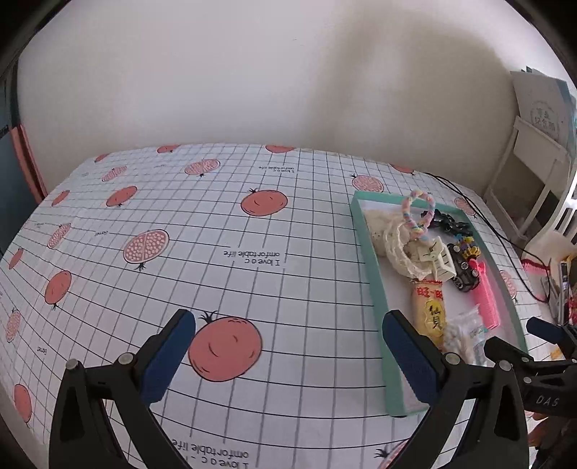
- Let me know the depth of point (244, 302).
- 8 inches.
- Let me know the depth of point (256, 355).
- 7 inches.
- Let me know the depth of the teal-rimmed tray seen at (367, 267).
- 10 inches.
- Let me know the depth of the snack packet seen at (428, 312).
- 7 inches.
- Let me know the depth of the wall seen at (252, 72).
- 15 inches.
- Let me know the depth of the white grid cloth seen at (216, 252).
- 10 inches.
